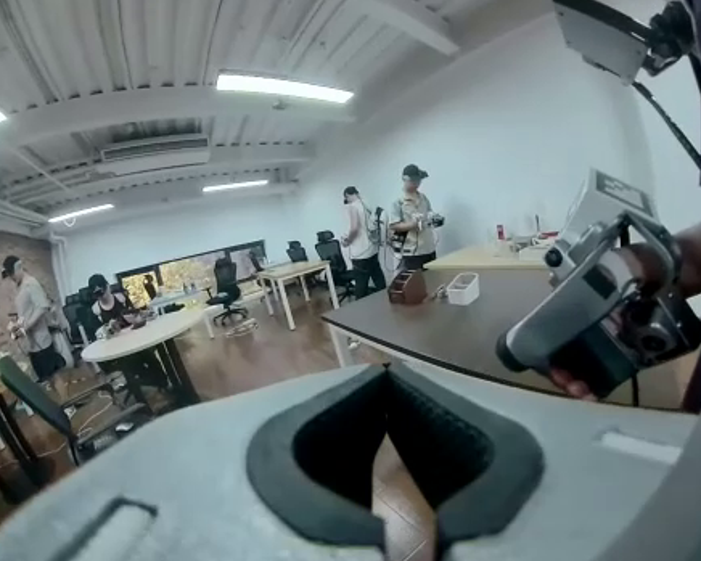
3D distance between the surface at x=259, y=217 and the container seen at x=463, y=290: 5.54 metres
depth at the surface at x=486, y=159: 1.88 metres
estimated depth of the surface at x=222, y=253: 5.23 metres
